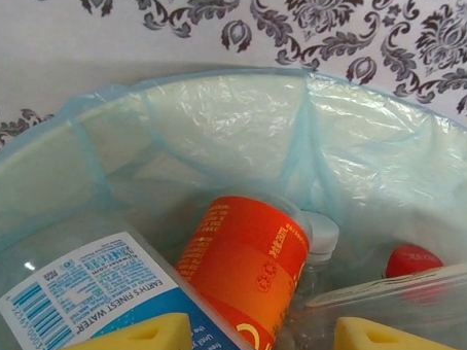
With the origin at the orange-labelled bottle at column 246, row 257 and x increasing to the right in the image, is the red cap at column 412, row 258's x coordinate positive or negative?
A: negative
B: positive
B

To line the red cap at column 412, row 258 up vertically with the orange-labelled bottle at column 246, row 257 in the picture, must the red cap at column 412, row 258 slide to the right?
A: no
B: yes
A

